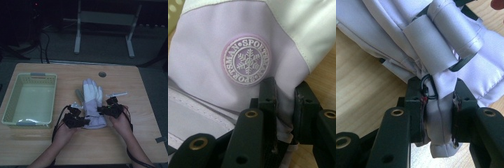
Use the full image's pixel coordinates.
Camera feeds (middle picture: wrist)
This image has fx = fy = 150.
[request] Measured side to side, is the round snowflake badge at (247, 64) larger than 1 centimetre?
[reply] Yes
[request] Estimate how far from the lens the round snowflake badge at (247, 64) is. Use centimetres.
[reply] 8.9 centimetres
